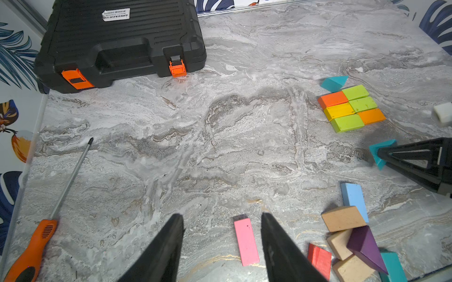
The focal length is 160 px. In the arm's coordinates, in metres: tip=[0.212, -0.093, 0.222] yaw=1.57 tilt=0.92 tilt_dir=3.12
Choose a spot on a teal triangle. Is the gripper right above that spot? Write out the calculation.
Teal triangle: at (339, 79)
Spot straight below the gripper: (219, 218)
Gap right in the picture ≈ 0.296 m
Gap up in the picture ≈ 0.283 m
Picture right, in the arm's axes = (cos(yaw), sin(yaw)) = (cos(1.57), sin(1.57)) = (0.001, 1.000)
Picture up, in the arm's axes = (-sin(yaw), cos(yaw)) = (-1.000, 0.001)
Move = gap right × picture right + gap up × picture up = 0.296 × (0.001, 1.000) + 0.283 × (-1.000, 0.001) = (-0.283, 0.296) m
Target = tip + move = (0.212, -0.093) + (-0.283, 0.296) = (-0.071, 0.203) m
Length of the move = √((-0.283)² + 0.296²) = 0.410 m
Lined up (within 0.02 m)? 0.410 ≥ 0.02, so no
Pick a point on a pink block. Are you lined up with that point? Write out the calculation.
Pink block: at (244, 229)
Spot straight below the gripper: (219, 218)
Gap right in the picture ≈ 0.042 m
Gap up in the picture ≈ -0.017 m
Picture right, in the arm's axes = (cos(yaw), sin(yaw)) = (cos(1.57), sin(1.57)) = (0.001, 1.000)
Picture up, in the arm's axes = (-sin(yaw), cos(yaw)) = (-1.000, 0.001)
Move = gap right × picture right + gap up × picture up = 0.042 × (0.001, 1.000) + (-0.017) × (-1.000, 0.001) = (0.017, 0.042) m
Target = tip + move = (0.212, -0.093) + (0.017, 0.042) = (0.229, -0.051) m
Length of the move = √(0.017² + 0.042²) = 0.045 m
Lined up (within 0.02 m)? 0.045 ≥ 0.02, so no
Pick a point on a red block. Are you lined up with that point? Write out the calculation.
Red block: at (319, 256)
Spot straight below the gripper: (219, 218)
Gap right in the picture ≈ 0.162 m
Gap up in the picture ≈ -0.054 m
Picture right, in the arm's axes = (cos(yaw), sin(yaw)) = (cos(1.57), sin(1.57)) = (0.001, 1.000)
Picture up, in the arm's axes = (-sin(yaw), cos(yaw)) = (-1.000, 0.001)
Move = gap right × picture right + gap up × picture up = 0.162 × (0.001, 1.000) + (-0.054) × (-1.000, 0.001) = (0.054, 0.162) m
Target = tip + move = (0.212, -0.093) + (0.054, 0.162) = (0.266, 0.069) m
Length of the move = √(0.054² + 0.162²) = 0.171 m
Lined up (within 0.02 m)? 0.171 ≥ 0.02, so no
